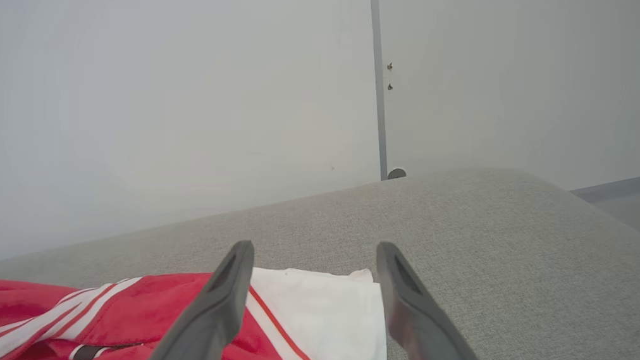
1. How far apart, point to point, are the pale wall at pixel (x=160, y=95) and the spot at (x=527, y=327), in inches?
Just about 22.4 in.
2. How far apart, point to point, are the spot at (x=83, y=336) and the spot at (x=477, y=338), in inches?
Just about 10.7 in.
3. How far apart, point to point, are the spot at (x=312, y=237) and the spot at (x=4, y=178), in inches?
Just about 23.6 in.
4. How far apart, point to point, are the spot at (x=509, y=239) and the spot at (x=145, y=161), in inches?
Just about 22.5 in.
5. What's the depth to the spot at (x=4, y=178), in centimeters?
Maybe 52.8 cm.
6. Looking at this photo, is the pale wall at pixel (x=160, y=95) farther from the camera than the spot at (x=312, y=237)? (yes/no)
Yes
